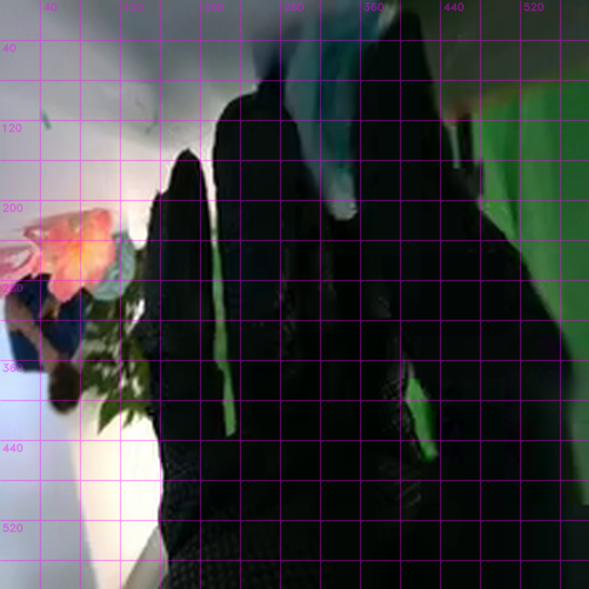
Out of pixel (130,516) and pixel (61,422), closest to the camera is pixel (61,422).
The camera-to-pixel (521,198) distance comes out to 3.8 feet.
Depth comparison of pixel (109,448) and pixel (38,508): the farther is pixel (109,448).
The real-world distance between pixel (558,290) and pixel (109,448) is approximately 11.1 feet.
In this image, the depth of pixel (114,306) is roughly 9.0 feet.
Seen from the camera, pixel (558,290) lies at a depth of 3.9 feet.
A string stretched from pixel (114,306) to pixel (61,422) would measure 2.2 feet.
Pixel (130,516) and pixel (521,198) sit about 11.5 feet from each other.
